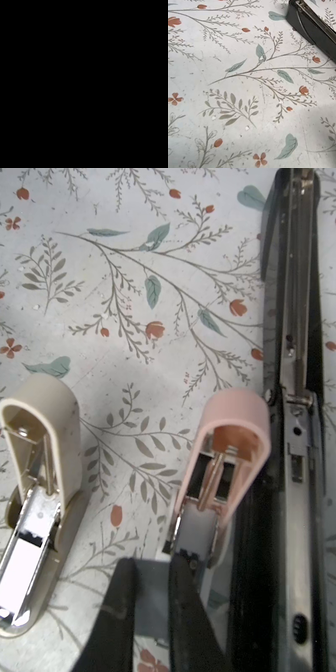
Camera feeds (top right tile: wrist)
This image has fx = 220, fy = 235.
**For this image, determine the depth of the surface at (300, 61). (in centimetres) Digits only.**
27.7

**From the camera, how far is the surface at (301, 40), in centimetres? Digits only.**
29.9

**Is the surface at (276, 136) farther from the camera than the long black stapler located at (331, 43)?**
No

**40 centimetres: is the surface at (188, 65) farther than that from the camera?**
No

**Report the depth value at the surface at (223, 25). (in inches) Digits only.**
11.5

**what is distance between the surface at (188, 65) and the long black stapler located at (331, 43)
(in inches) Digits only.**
6.5

